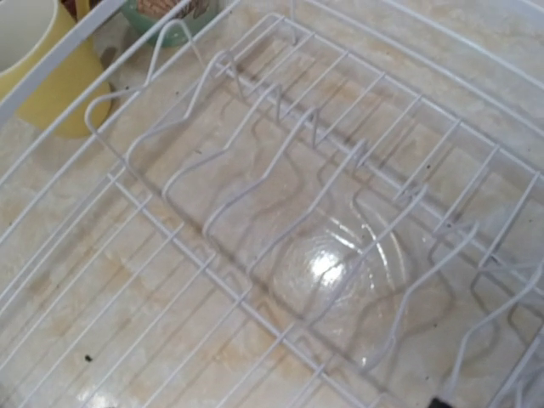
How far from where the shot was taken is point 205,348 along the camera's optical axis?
0.259m

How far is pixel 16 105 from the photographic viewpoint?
8.50 inches

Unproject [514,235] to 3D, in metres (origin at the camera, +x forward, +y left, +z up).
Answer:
(0.248, -0.154, -0.020)

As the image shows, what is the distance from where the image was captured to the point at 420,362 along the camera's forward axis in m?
0.234

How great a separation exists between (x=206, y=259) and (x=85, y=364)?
0.110 metres

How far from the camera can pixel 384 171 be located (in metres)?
0.279

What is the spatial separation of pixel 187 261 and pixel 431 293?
0.510 feet

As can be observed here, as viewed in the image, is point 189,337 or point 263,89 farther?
point 263,89

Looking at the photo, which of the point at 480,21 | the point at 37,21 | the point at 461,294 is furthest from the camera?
the point at 480,21

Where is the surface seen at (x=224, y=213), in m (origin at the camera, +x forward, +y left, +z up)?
(0.289, 0.029, -0.006)

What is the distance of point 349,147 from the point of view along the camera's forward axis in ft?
0.952

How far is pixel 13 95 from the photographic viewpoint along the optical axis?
211mm

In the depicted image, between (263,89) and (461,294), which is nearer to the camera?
(461,294)

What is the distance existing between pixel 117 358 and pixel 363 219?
18.3 cm

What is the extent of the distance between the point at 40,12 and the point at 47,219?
15.6cm

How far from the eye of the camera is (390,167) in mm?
280

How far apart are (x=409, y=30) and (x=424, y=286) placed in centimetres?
19.8

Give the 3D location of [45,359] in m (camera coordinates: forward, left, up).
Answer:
(0.274, 0.156, -0.108)

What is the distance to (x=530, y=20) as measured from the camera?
301 mm

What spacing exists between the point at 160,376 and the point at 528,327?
0.743 feet

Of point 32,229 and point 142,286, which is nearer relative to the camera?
point 142,286

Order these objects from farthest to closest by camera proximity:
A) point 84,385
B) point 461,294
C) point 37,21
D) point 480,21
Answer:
1. point 480,21
2. point 37,21
3. point 84,385
4. point 461,294

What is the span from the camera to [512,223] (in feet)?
0.825
